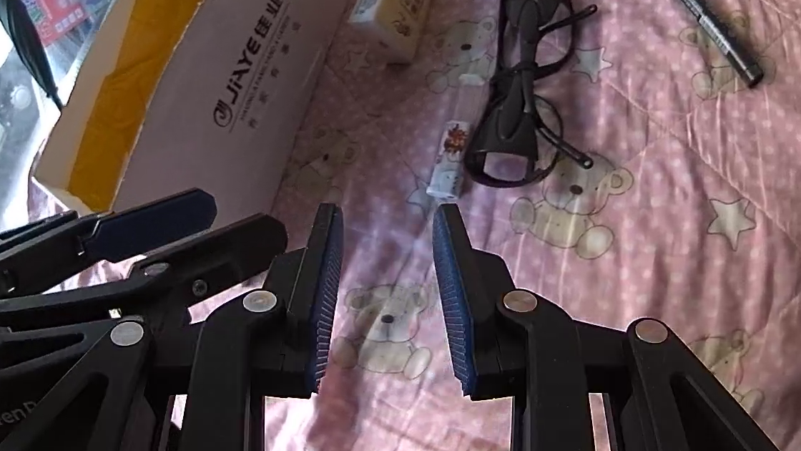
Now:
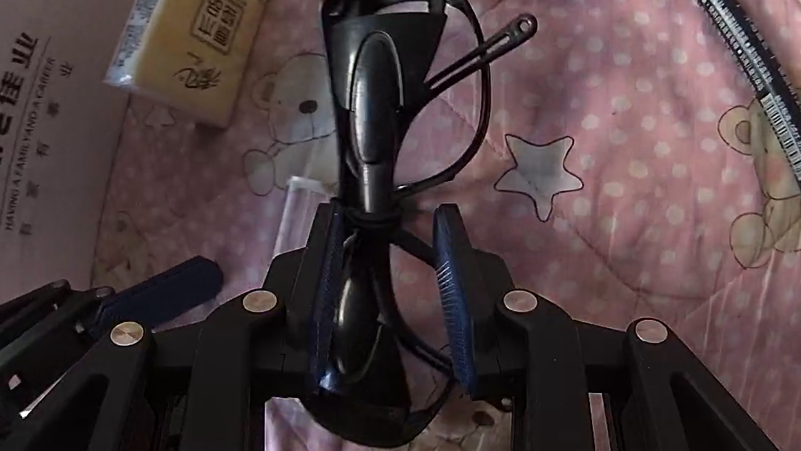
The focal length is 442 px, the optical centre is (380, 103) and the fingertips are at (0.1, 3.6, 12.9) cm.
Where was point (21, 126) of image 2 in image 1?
[265, 53]
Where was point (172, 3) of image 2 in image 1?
out of view
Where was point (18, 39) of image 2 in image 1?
out of view
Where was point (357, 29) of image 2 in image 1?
[519, 0]
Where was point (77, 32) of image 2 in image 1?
[303, 5]
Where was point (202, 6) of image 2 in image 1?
out of view
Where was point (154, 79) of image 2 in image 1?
[383, 22]
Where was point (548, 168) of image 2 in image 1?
[595, 60]
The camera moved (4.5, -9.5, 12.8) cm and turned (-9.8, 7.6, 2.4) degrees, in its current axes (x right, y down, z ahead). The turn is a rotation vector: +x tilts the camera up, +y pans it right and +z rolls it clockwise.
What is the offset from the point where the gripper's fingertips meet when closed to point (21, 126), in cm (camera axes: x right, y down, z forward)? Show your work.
In image 1: (265, 53)
Lens distortion: too large to triangulate
Depth ≈ 15.9 cm
Right of the camera ≈ -17.2 cm
Down from the camera ≈ 1.1 cm
Offset = (right, down, depth) - fingertips = (-17.2, 1.1, 15.9) - (0.1, 3.6, 12.9) = (-17.3, -2.5, 3.0) cm
Is that point where the fingertips would close? no
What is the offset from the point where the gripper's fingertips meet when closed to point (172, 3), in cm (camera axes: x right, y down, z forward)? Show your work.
In image 1: out of view, so can't triangulate
Depth ≈ 15.2 cm
Right of the camera ≈ -7.9 cm
Down from the camera ≈ -3.8 cm
Offset = (right, down, depth) - fingertips = (-7.9, -3.8, 15.2) - (0.1, 3.6, 12.9) = (-8.0, -7.4, 2.3) cm
Is that point where the fingertips would close? no
